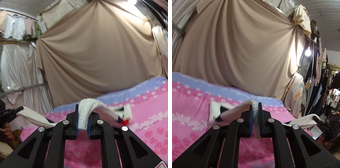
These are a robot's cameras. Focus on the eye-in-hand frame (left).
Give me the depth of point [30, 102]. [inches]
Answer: ~35.5 in.
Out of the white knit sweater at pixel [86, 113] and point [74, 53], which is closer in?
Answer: The white knit sweater at pixel [86, 113].
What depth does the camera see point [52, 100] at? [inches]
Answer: ~48.2 in.
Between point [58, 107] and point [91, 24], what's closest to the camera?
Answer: Point [91, 24].
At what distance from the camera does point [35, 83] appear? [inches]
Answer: ~42.1 in.
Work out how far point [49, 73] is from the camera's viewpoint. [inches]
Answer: ~44.4 in.
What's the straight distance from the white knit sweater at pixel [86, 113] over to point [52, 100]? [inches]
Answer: ~49.5 in.
